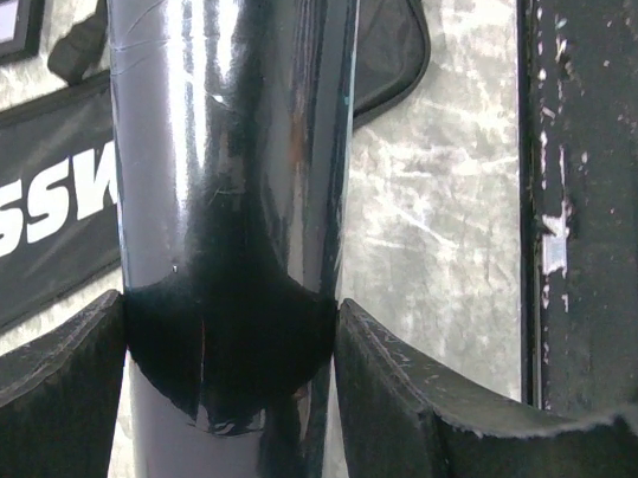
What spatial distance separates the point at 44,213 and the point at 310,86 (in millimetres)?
301

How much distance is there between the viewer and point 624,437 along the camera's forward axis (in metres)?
0.042

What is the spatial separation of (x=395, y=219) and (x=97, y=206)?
0.652ft

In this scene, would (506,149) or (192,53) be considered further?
(506,149)

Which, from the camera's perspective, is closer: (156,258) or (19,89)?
(156,258)

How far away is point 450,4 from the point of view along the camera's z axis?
31.9cm

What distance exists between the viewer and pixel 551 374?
10.05 inches

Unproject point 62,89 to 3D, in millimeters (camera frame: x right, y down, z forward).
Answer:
(-196, -115, 369)

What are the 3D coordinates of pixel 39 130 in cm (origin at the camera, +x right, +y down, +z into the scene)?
(-21.1, -8.2, 36.3)

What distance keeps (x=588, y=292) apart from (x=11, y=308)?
34.9cm

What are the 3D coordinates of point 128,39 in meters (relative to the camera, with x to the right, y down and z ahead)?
(-0.043, -0.045, 0.112)

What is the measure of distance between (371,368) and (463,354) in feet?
0.573

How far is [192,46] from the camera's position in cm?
10.7

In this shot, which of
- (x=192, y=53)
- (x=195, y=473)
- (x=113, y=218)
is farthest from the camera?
(x=113, y=218)

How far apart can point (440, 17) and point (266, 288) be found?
10.20 inches

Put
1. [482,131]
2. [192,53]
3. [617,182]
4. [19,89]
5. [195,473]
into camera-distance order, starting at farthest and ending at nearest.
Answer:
[19,89] > [482,131] > [617,182] > [195,473] > [192,53]

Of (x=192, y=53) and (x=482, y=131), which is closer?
(x=192, y=53)

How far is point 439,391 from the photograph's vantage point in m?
0.085

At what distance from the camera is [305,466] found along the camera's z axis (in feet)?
0.466

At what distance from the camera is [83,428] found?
3.95 inches

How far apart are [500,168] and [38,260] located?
300 mm

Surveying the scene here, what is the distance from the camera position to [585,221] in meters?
0.270

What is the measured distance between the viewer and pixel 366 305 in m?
0.284
